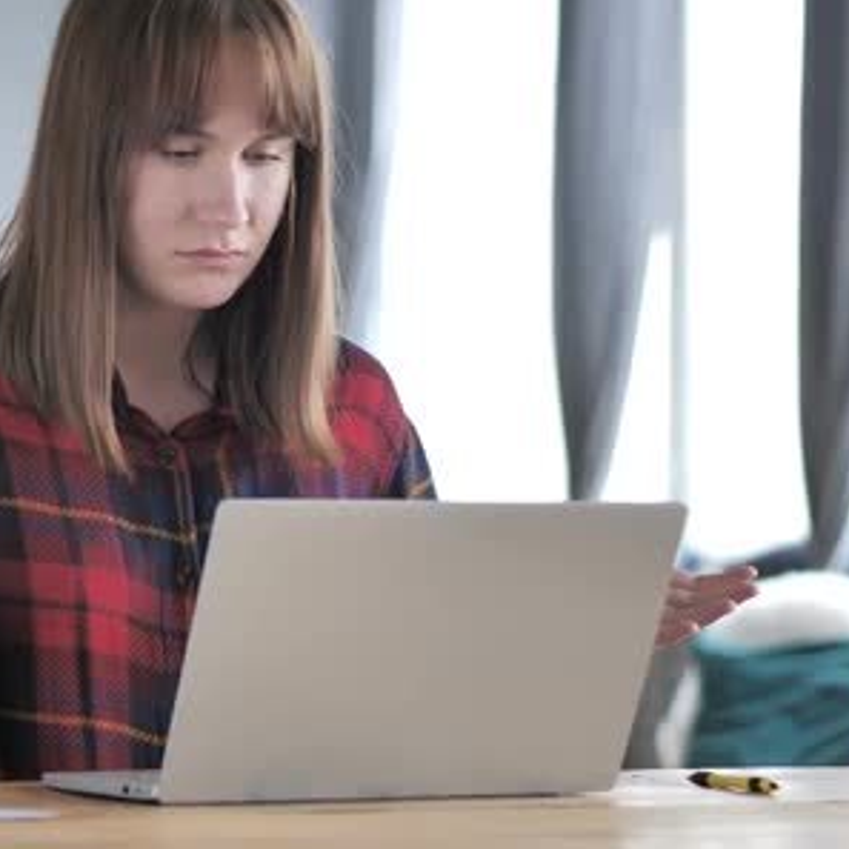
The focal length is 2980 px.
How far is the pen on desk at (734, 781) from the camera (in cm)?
215.4
